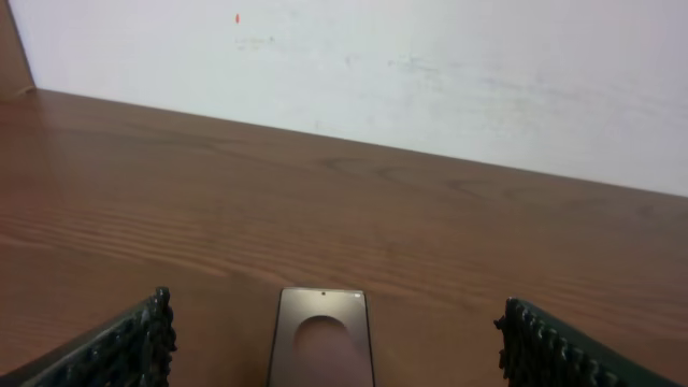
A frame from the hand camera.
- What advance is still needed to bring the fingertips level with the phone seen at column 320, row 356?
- 11.7 cm
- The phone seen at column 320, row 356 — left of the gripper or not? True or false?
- true
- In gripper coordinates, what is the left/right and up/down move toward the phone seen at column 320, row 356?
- 2.0 cm to the left; 16.0 cm down
